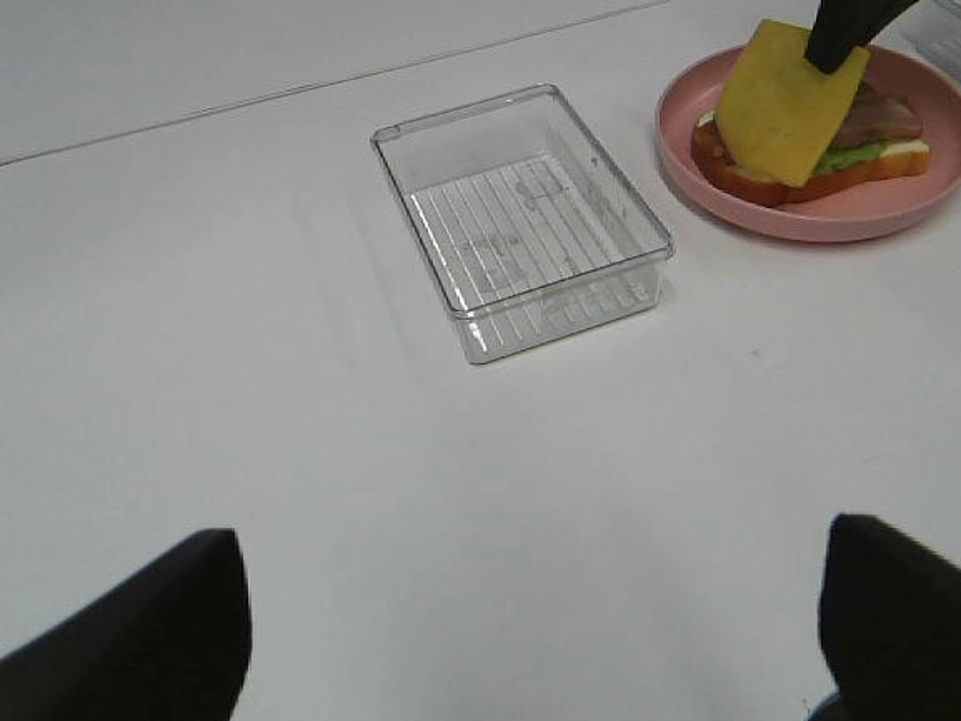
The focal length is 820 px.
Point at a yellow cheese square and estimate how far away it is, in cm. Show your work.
Pixel: (778, 112)
Endpoints: (729, 74), (840, 123)
Size in pixels = √((840 - 729)² + (123 - 74)²) = 121 px
Real size ≈ 7.9 cm
Depth = focal length · real size / size in pixels = 820 · 7.9 / 121 = 53.5 cm
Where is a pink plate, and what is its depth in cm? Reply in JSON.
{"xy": [886, 207], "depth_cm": 53.1}
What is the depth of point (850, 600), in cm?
11.2
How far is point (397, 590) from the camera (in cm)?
38.4
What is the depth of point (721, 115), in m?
0.539
